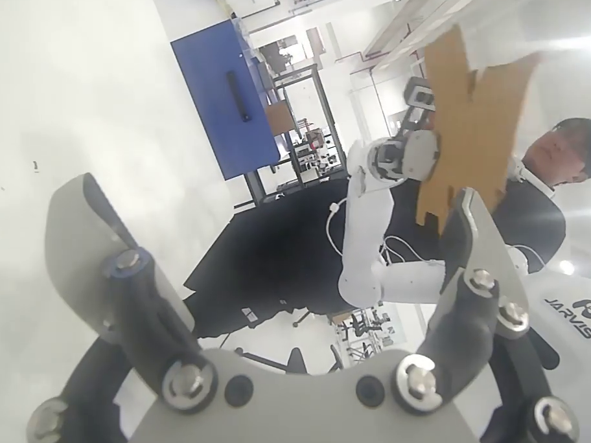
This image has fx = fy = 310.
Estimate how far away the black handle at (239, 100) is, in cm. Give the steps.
Real span ≈ 13.8 cm
Opposite edges: (229, 72), (247, 122)
Span in the image = √((247 - 229)² + (122 - 72)²) = 53 px
Depth = focal length · real span / span in the image = 310 · 13.8 / 53 = 80.7 cm
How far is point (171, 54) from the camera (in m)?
0.727
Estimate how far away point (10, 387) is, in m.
0.191
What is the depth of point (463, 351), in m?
0.065
